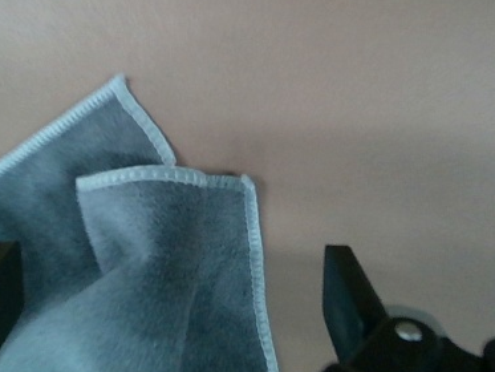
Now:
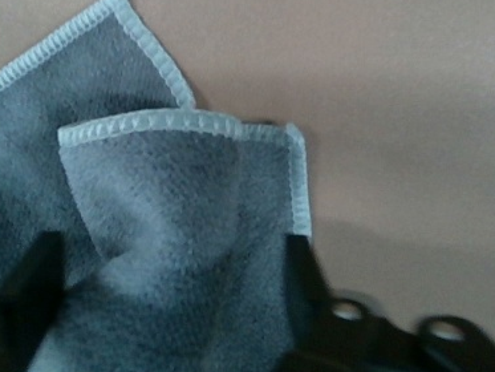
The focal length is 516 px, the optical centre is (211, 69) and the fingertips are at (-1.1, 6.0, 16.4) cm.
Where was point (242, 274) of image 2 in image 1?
[211, 289]
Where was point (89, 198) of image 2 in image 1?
[97, 229]
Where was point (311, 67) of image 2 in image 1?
[260, 131]
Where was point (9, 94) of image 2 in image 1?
[38, 155]
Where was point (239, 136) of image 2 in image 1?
[204, 184]
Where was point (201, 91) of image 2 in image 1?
[179, 150]
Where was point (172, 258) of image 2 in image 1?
[155, 267]
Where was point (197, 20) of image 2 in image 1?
[176, 99]
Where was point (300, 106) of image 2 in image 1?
[253, 161]
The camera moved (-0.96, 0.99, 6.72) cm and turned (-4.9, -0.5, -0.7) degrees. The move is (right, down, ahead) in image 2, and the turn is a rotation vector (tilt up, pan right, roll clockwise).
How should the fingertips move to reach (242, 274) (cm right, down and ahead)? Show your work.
In image 1: (211, 289)
Lens distortion: small
Corrected for the turn = (211, 289) rotated by (4.9, 0.5, 0.7) degrees = (213, 239)
Parallax in y = 239 - 274 = -35 px
Pixels from centre = 239 - 69 = 170 px
Depth = (focal length · move down - pixels from centre · move ahead) / parallax = (516 · 0.99 - 170 · 6.72) / (-35) = (510.84 - 1142.4) / (-35) = -631.56 / (-35) = 18.0 cm
Right of the camera = (x - centre x) · depth / focal length = (242 - 211) · 18.0 / 516 = 1.1 cm
Down from the camera = (y - centre y) · depth / focal length = (274 - 69) · 18.0 / 516 = 7.2 cm
From the fingertips = (right, down, depth) - fingertips = (1.1, 7.2, 18.0) - (-1.1, 6.0, 16.4) = (2.2, 1.2, 1.6) cm
Between the fingers? maybe
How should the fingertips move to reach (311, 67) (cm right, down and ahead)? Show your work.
In image 1: (260, 131)
Lens distortion: small
Corrected for the turn = (260, 131) rotated by (4.9, 0.5, 0.7) degrees = (264, 87)
Parallax in x = 264 - 311 = -47 px
Pixels from centre = 264 - 211 = 53 px
Depth = (focal length · move right - pixels from centre · move ahead) / parallax = (516 · (-0.96) - 53 · 6.72) / (-47) = (-495.36 - 356.16) / (-47) = -851.52 / (-47) = 18.1 cm
Right of the camera = (x - centre x) · depth / focal length = (311 - 211) · 18.1 / 516 = 3.5 cm
Down from the camera = (y - centre y) · depth / focal length = (67 - 69) · 18.1 / 516 = -0.1 cm
From the fingertips = (right, down, depth) - fingertips = (3.5, -0.1, 18.1) - (-1.1, 6.0, 16.4) = (4.6, -6.1, 1.7) cm
Between the fingers? no
